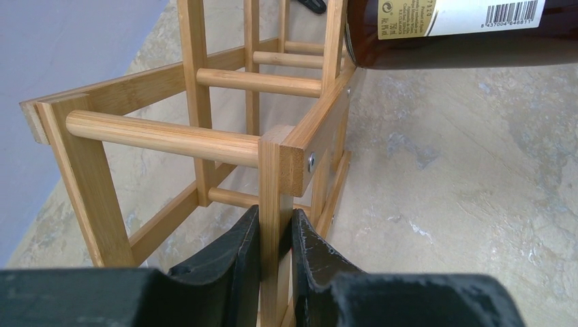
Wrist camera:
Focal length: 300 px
If the gripper swept sideways toward the bottle at [406, 34], which of its sides, left or right, would the gripper reach last, as seen from the camera?
A) left
B) right
B
In a 1x2 grid whose cells are indexed by decreasing x, which cell contains the bottle at [406, 34], column 1 or column 0?
A) column 1
B) column 0
B
